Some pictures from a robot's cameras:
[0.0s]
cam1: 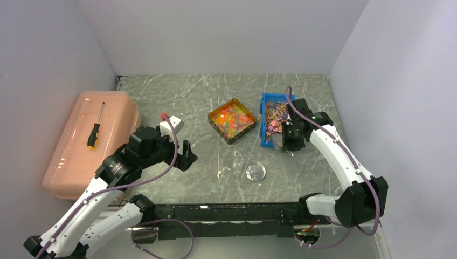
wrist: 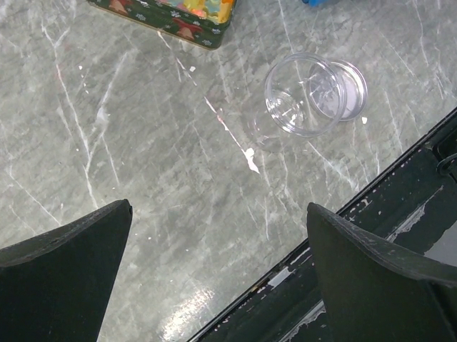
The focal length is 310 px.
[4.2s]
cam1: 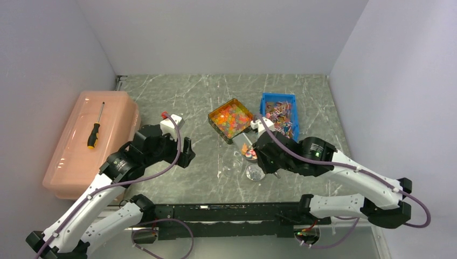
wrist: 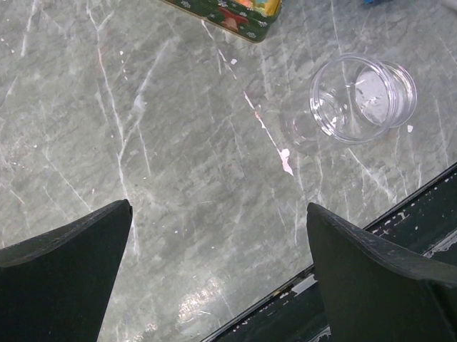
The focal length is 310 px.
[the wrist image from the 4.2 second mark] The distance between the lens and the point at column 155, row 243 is 336 millimetres.
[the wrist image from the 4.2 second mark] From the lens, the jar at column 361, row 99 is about 389 millimetres away.
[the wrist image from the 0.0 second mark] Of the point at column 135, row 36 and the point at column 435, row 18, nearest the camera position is the point at column 135, row 36.
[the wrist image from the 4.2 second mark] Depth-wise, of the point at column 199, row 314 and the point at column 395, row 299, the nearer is the point at column 395, row 299.
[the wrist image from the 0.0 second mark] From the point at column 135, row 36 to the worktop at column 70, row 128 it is 134 millimetres.
